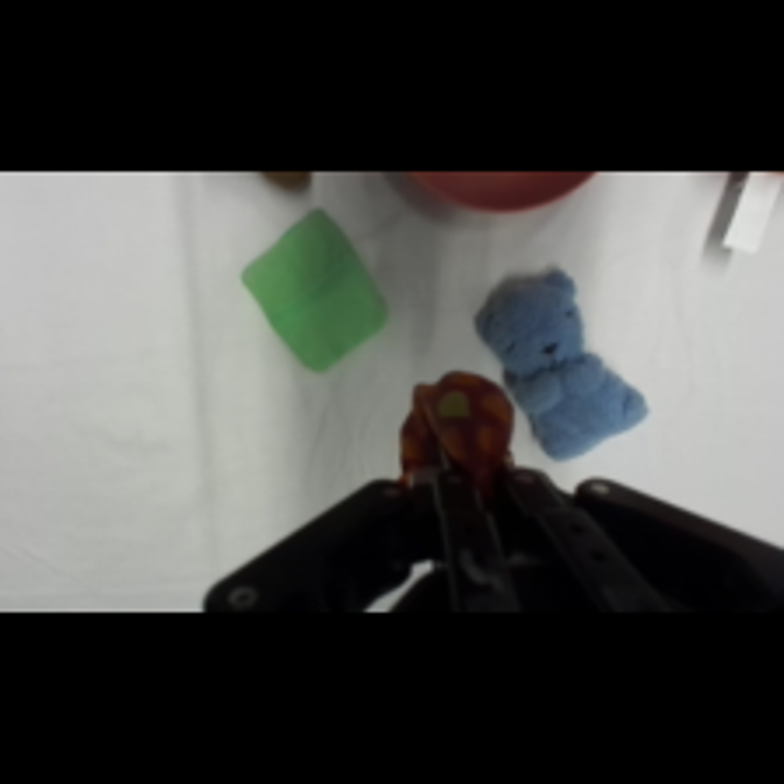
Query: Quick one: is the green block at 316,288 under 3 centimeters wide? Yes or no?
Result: no
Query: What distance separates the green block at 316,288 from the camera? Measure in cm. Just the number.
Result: 30
